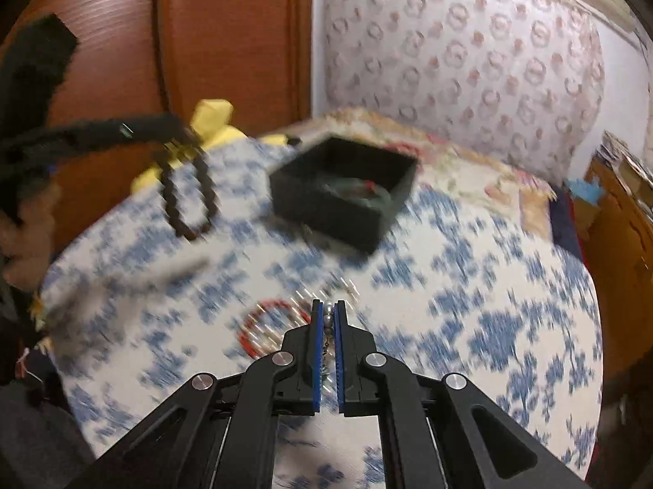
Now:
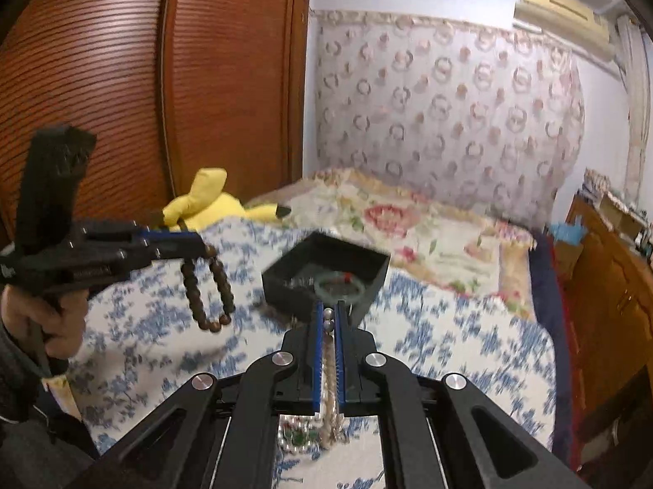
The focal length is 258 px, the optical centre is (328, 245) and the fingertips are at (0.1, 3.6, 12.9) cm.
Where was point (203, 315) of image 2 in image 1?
[177, 215]
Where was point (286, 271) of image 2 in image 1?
[298, 173]
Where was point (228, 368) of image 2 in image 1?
[222, 290]
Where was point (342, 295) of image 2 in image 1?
[364, 200]
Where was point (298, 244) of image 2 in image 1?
[312, 148]
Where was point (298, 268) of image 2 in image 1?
[311, 172]
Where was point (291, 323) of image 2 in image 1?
[302, 232]
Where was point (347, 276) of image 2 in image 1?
[369, 185]
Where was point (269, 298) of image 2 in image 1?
[278, 209]
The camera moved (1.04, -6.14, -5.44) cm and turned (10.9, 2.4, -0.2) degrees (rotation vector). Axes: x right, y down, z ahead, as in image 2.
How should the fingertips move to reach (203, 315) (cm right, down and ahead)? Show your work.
In image 1: (177, 215)
Lens distortion: too large to triangulate
Depth ≈ 21.4 cm
Right of the camera ≈ -11.6 cm
Down from the camera ≈ 6.5 cm
Offset = (right, down, depth) − fingertips = (-11.6, 6.5, 21.4) − (0.1, 3.6, 12.9) = (-11.7, 2.9, 8.5) cm
Would closing now pinch that exact spot? no
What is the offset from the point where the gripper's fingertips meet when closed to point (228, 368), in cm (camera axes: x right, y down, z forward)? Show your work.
In image 1: (222, 290)
Lens distortion: too large to triangulate
Depth ≈ 25.5 cm
Right of the camera ≈ -11.4 cm
Down from the camera ≈ 14.1 cm
Offset = (right, down, depth) − fingertips = (-11.4, 14.1, 25.5) − (0.1, 3.6, 12.9) = (-11.5, 10.5, 12.6) cm
Would closing now pinch that exact spot? no
